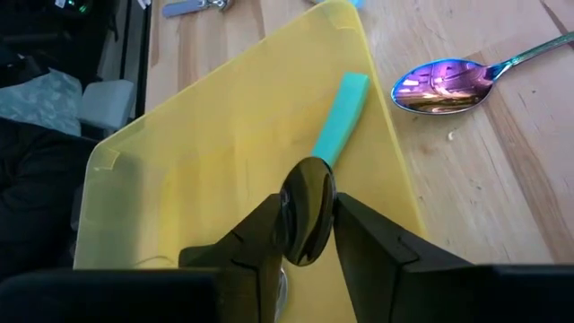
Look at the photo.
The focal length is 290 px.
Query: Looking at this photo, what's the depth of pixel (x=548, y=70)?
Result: 14.6 cm.
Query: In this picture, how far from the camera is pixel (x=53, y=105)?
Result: Looks like 191.1 cm.
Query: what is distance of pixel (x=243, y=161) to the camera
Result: Maybe 24.7 cm.
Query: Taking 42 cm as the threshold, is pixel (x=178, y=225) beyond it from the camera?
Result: No
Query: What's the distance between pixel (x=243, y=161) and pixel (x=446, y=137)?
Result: Approximately 15.1 cm.
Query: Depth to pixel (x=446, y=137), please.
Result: Looks like 16.4 cm.
